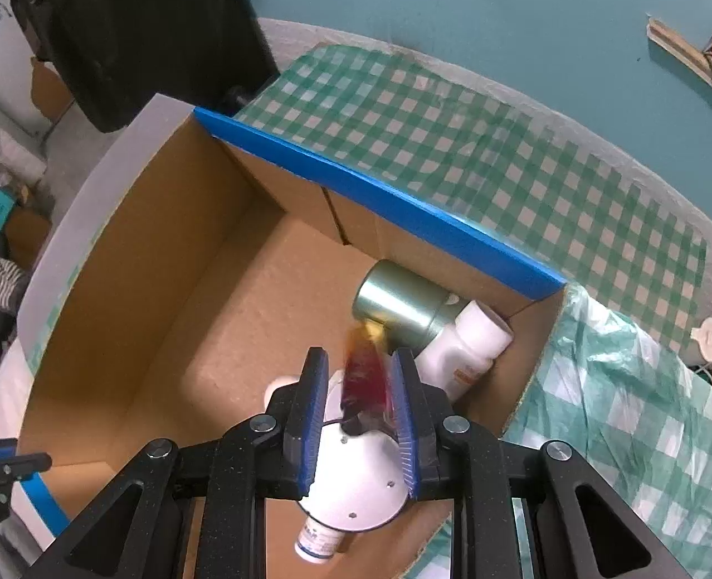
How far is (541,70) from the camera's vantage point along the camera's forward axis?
0.50 m

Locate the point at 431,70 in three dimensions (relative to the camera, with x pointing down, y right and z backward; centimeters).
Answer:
(-51.3, 17.8, -67.7)

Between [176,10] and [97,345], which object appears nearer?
[97,345]

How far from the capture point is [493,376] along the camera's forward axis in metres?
0.15

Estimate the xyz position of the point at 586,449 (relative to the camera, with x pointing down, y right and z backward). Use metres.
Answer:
(0.119, 0.167, -0.188)

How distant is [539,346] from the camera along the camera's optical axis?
11.7 cm

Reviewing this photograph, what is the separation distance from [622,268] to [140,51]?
1.25 m

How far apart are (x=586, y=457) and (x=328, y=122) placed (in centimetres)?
75.7

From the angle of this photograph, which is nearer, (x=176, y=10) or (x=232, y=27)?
(x=176, y=10)

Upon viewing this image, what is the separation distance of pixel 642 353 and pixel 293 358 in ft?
0.89

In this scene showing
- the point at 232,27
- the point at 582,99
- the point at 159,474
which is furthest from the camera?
the point at 232,27

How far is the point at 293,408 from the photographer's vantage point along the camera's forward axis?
84 mm

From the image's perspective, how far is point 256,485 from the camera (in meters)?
0.07

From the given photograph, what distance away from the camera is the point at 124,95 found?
2.225ft

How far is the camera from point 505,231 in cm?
57.4

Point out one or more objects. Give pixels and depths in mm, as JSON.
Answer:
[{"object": "can", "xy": [401, 308], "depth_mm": 194}, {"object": "box", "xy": [374, 194], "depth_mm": 146}]

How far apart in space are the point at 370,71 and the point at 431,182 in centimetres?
35.9

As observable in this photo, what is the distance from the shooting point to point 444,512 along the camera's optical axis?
10.4 cm
